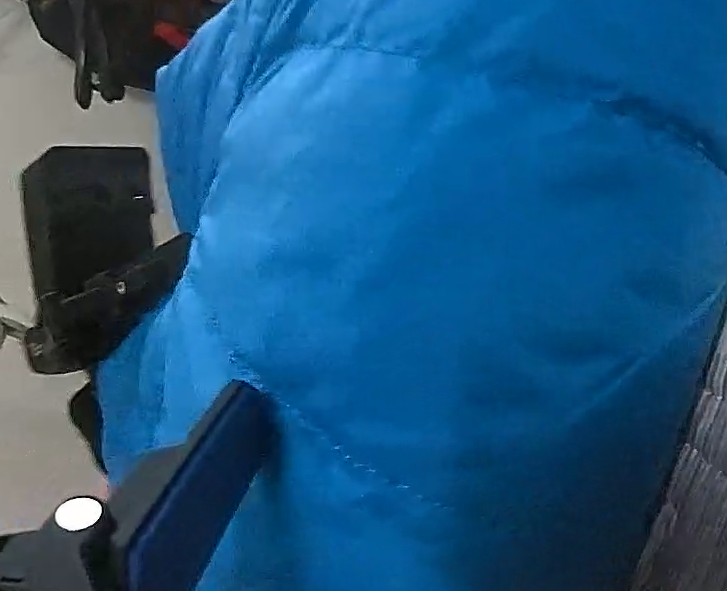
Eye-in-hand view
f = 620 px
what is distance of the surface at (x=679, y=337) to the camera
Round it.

Roughly 11 centimeters.

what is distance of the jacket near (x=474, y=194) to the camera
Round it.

Roughly 10 centimeters.

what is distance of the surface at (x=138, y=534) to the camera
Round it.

Roughly 8 centimeters.

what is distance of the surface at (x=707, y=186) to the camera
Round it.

Roughly 11 centimeters.

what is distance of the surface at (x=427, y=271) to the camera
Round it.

Roughly 11 centimeters.

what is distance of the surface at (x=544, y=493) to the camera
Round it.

Roughly 11 centimeters.

